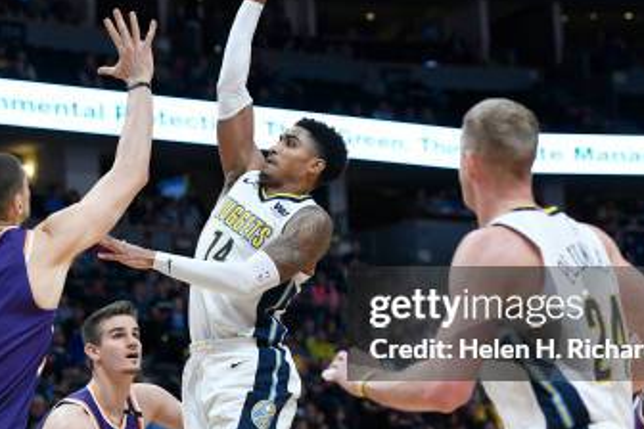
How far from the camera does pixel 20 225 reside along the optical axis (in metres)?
5.92

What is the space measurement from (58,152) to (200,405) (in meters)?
22.3

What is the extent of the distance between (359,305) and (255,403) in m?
19.3

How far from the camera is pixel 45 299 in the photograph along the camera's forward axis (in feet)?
18.3

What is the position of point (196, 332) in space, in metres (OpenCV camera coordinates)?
(-0.59, 0.55, 7.79)

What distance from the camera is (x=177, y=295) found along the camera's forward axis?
78.4ft

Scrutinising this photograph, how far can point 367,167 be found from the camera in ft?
108

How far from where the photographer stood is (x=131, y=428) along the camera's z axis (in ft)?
25.0

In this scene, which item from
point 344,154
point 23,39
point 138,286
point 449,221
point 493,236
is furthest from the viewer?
point 449,221

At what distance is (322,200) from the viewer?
34.7 meters

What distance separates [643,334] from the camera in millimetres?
5563

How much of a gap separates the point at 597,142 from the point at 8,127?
1267 cm

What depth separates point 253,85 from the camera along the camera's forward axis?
30074 mm

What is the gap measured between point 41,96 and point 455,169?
385 inches

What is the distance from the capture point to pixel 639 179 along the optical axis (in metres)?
36.0

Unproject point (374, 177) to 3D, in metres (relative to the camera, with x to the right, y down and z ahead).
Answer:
(1.11, -0.79, 35.15)

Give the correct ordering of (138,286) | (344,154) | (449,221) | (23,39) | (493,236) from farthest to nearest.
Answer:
(449,221), (23,39), (138,286), (344,154), (493,236)

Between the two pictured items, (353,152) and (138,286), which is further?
(353,152)

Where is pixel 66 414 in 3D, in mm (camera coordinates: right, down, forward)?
(-1141, 894, 7411)

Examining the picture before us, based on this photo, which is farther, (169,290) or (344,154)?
(169,290)

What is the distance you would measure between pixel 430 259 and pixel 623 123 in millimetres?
5643

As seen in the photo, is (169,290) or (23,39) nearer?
(169,290)

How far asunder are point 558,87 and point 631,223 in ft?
13.7
